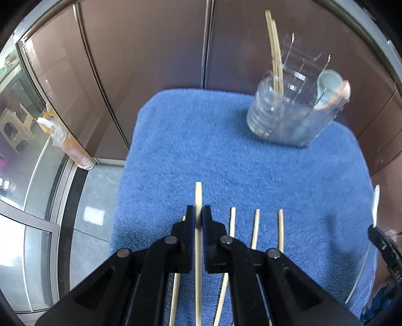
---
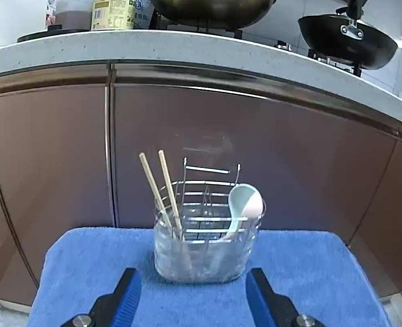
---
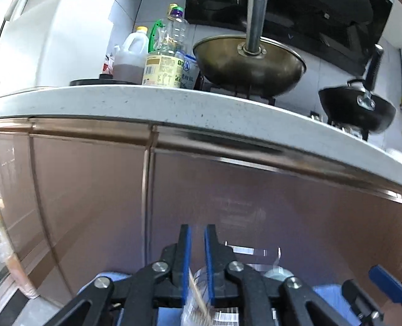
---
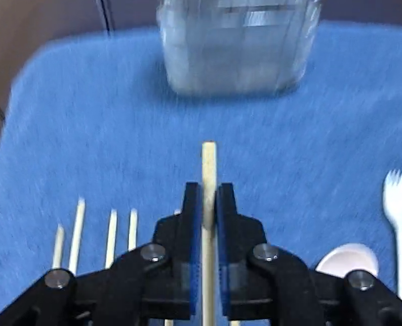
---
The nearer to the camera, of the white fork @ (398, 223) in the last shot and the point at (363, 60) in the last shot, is the white fork @ (398, 223) in the last shot.
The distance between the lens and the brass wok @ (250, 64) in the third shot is 0.386 metres.
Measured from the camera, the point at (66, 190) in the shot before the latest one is 0.272 metres away.
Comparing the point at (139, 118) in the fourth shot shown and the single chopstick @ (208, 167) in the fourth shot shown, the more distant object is the point at (139, 118) in the fourth shot shown.
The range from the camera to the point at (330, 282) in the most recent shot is 0.074 metres.
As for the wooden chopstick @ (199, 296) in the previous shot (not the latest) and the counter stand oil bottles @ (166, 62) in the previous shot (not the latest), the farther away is the counter stand oil bottles.
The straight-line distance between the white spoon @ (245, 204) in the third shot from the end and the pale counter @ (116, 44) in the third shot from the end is 0.285 metres.
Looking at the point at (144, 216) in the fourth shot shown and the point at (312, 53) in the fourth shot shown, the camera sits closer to the point at (144, 216) in the fourth shot shown.
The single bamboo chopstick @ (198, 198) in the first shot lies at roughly 0.128 metres from the camera.
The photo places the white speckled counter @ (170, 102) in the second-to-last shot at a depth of 0.222 metres.
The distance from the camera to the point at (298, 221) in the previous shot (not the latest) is 0.268 metres.
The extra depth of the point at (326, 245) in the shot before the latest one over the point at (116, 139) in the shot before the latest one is 0.037 metres.
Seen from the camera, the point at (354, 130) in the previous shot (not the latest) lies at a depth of 0.484 metres.
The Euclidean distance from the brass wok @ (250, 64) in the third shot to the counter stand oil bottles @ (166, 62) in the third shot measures 0.198 metres.
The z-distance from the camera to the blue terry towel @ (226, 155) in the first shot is 0.225 metres.
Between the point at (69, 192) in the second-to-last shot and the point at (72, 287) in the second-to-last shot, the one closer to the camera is the point at (69, 192) in the second-to-last shot.
